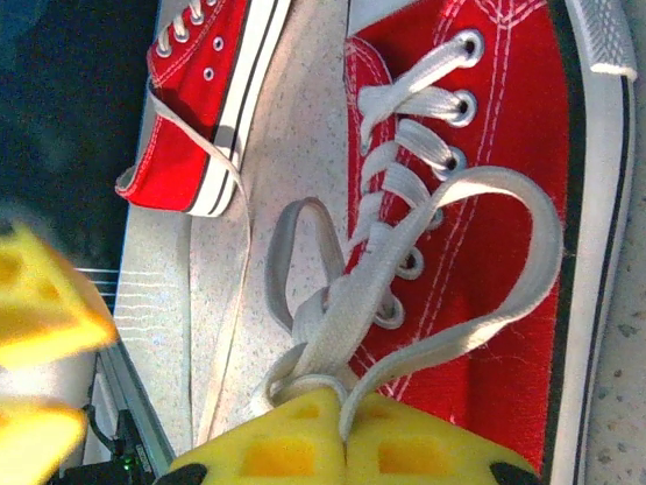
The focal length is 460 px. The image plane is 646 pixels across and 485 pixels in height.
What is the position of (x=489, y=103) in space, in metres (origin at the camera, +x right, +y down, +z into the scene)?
(0.043, -0.036, 0.117)

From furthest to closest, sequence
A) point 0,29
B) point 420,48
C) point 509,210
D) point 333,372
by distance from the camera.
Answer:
point 0,29 → point 420,48 → point 509,210 → point 333,372

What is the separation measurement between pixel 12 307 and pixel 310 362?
3.35 inches

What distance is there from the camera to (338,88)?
9.37 inches

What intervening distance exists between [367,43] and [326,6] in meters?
0.128

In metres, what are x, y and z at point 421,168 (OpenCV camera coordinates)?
(0.027, -0.020, 0.122)

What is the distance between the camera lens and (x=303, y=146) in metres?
0.262

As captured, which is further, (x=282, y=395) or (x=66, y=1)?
(x=66, y=1)

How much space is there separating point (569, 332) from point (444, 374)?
0.032m

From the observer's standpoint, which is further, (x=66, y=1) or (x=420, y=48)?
(x=66, y=1)

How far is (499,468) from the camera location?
0.198 feet

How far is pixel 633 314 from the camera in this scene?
0.114 m

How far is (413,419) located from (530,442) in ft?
0.160

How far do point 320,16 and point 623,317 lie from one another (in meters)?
0.222

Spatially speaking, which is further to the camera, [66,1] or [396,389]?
[66,1]

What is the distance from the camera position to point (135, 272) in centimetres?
56.9

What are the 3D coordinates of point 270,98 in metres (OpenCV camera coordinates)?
(-0.034, -0.095, 0.302)

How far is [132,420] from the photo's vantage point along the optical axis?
51.0 centimetres

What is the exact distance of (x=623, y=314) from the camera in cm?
11.7

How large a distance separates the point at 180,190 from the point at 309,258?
126 millimetres

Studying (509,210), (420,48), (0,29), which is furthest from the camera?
(0,29)

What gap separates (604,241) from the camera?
0.108 meters

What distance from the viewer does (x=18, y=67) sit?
58.8cm
